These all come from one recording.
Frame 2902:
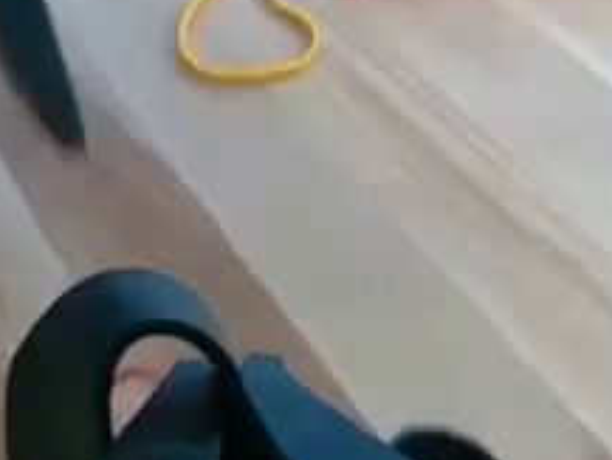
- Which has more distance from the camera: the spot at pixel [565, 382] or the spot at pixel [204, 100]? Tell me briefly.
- Farther: the spot at pixel [204, 100]
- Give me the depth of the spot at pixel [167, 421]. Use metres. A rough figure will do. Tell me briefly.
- The spot at pixel [167, 421] sits about 0.08 m away.
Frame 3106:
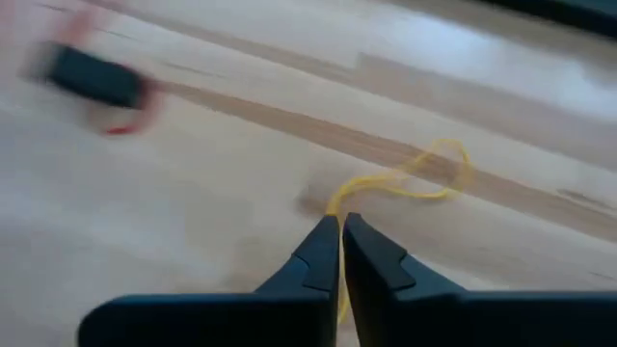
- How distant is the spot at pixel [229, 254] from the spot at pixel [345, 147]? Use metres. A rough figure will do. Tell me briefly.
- It comes to 0.09 m.
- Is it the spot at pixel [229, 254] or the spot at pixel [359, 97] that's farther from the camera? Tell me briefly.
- That's the spot at pixel [359, 97].
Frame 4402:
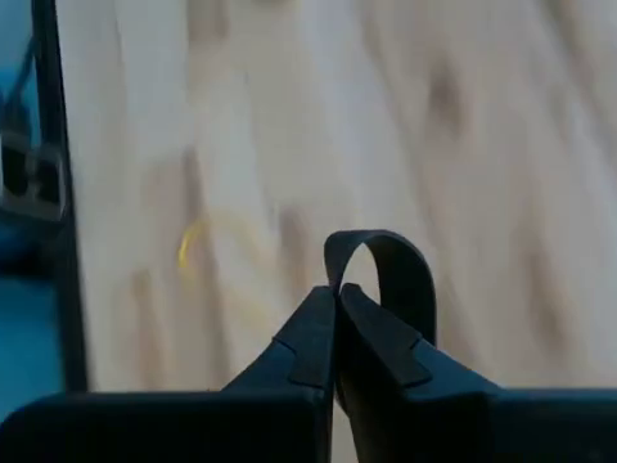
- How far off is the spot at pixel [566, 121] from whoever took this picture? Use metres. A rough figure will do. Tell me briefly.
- Estimated at 0.22 m.
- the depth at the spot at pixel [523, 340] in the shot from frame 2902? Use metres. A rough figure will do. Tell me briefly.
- Close to 0.24 m.
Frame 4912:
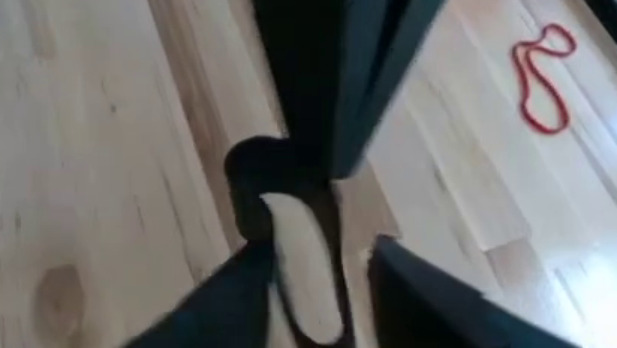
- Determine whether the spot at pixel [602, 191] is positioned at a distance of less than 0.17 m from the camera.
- no
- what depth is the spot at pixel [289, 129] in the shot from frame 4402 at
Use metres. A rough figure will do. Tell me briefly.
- About 0.26 m.
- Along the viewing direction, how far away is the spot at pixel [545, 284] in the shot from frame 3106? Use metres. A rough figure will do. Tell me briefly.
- The spot at pixel [545, 284] in the shot from frame 3106 sits about 0.17 m away.
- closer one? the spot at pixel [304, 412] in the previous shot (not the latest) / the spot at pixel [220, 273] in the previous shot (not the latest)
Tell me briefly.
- It's the spot at pixel [304, 412] in the previous shot (not the latest).
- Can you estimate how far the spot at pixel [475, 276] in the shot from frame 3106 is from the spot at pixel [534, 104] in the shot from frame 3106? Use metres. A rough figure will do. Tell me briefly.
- It comes to 0.12 m.
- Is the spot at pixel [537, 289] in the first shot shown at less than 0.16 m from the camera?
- no
